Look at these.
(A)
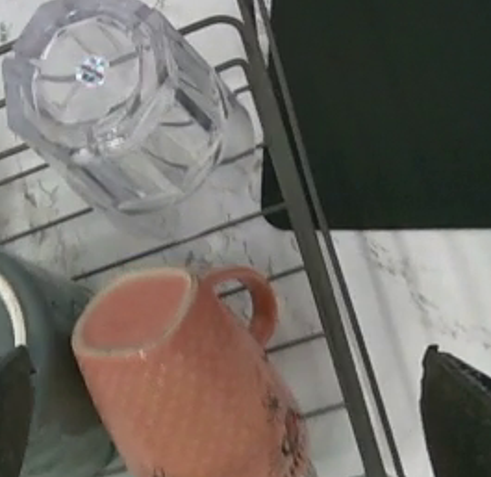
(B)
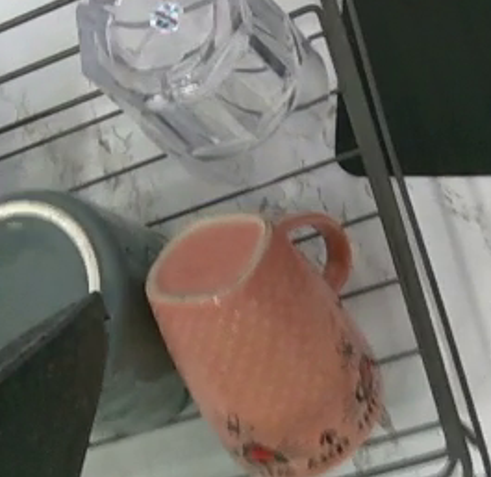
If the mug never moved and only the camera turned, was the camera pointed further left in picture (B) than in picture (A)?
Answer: Yes
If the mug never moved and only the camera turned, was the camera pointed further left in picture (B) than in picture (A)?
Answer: Yes
